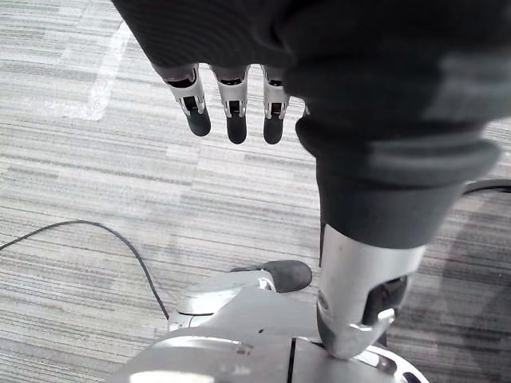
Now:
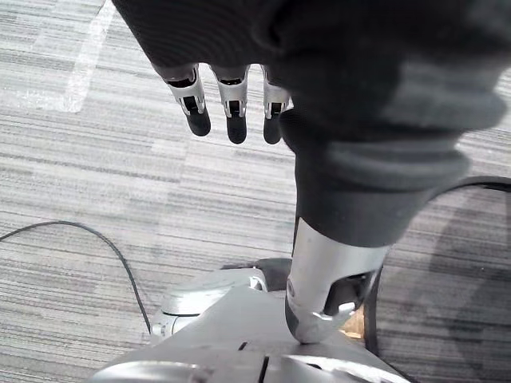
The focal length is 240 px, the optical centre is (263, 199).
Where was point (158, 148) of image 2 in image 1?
[172, 152]
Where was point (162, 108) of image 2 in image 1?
[176, 116]
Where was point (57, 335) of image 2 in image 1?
[76, 328]
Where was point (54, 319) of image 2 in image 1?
[74, 313]
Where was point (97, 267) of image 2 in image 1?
[114, 265]
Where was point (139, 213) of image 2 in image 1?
[153, 214]
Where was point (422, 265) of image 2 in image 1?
[435, 270]
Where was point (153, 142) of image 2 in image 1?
[168, 147]
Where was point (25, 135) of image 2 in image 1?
[52, 141]
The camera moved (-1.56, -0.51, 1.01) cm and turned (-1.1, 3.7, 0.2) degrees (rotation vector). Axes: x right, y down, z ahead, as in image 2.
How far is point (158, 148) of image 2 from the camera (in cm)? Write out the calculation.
In image 1: (172, 152)
Lens distortion: small
Without the rotation = (172, 152) rotated by (1.1, -3.7, -0.2) degrees = (153, 146)
Disparity in x = 153 - 158 = -5 px, too small to triangulate
Depth by eye ~ 53.6 cm
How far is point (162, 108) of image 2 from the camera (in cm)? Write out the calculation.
In image 1: (176, 116)
Lens distortion: small
Without the rotation = (176, 116) rotated by (1.1, -3.7, -0.2) degrees = (157, 109)
Disparity in x = 157 - 162 = -5 px, too small to triangulate
Depth by eye ~ 55.9 cm
